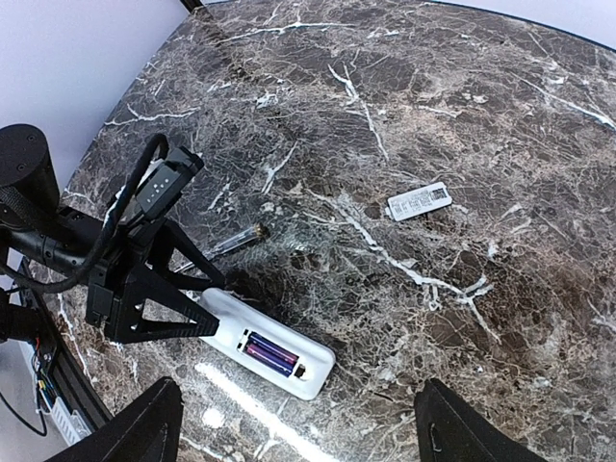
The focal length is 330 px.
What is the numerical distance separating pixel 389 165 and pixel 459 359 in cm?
19.0

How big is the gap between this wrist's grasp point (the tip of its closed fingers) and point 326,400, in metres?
0.189

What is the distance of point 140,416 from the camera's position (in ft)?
0.220

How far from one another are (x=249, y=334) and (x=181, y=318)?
0.369 ft

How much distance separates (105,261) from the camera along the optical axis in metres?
0.199

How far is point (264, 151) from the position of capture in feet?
1.233

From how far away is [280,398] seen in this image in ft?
0.891

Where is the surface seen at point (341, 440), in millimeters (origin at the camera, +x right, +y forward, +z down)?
(36, 240, 176)

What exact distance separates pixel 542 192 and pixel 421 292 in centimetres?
14.8

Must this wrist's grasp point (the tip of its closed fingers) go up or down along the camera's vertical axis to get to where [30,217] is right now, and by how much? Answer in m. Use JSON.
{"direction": "up", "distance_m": 0.062}

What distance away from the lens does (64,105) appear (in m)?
0.523

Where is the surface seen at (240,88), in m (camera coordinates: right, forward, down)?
(-0.084, 0.437, -0.206)

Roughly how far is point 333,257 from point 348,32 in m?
0.320

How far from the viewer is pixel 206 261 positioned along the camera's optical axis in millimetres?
288

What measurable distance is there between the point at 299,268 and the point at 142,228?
14.6 centimetres

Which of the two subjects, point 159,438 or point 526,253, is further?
point 526,253

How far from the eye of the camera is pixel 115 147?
0.523 metres

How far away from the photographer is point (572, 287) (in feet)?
0.680

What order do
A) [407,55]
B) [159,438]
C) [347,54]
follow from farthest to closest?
[347,54], [407,55], [159,438]

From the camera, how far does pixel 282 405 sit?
0.268 m

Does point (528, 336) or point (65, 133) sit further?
point (65, 133)

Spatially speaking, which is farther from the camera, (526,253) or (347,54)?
(347,54)

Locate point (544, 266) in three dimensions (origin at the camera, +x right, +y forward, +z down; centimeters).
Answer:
(20.6, 22.4, 2.9)

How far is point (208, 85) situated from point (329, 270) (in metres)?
0.360

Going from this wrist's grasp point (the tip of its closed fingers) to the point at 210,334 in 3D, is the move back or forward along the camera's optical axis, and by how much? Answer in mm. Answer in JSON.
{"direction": "forward", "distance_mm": 150}

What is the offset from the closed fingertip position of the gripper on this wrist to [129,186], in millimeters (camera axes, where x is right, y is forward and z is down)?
(-113, 105, -82)

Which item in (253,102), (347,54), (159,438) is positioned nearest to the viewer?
(159,438)
